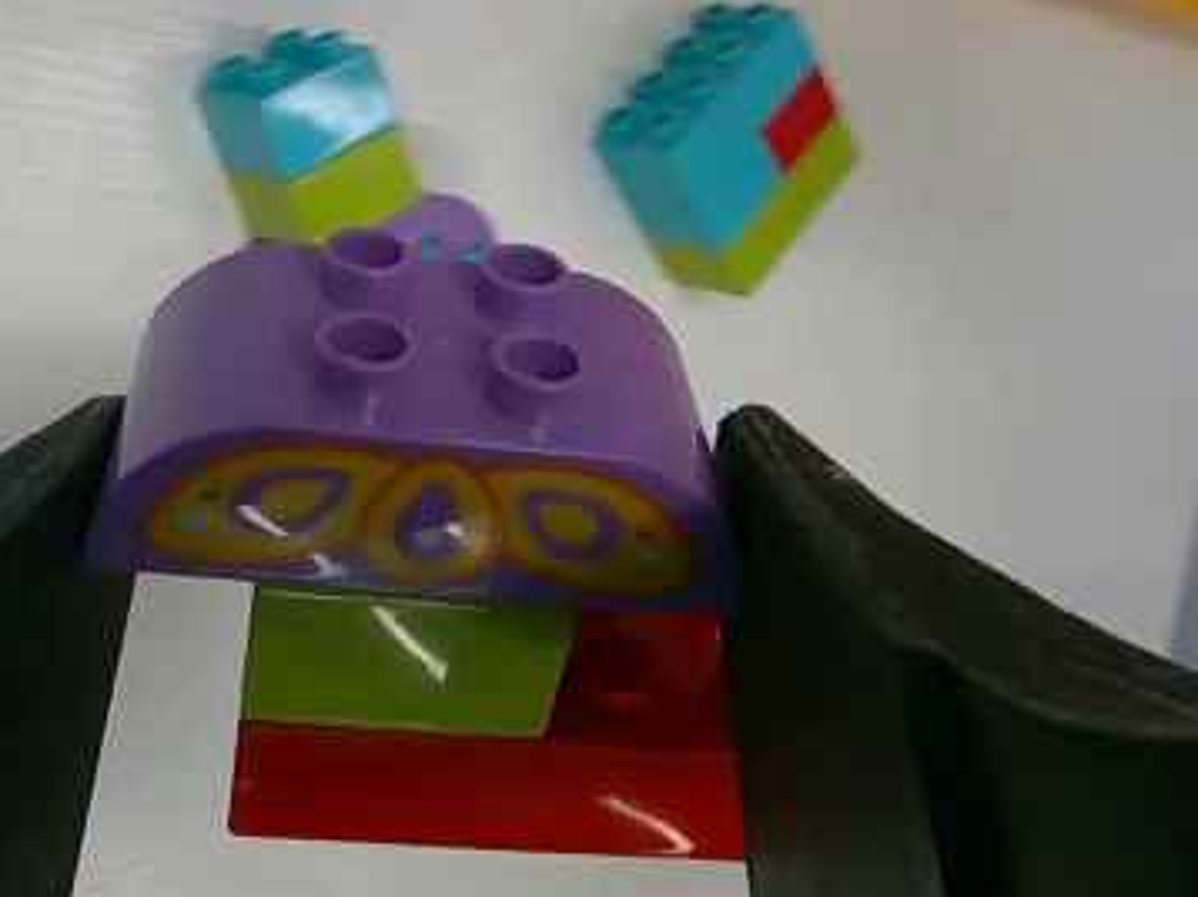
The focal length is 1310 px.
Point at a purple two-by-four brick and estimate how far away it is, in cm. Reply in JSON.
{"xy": [359, 413], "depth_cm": 11.3}
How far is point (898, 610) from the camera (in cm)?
8.7
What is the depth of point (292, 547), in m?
0.116
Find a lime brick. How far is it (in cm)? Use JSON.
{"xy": [329, 657], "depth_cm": 12.7}
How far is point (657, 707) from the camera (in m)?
0.137
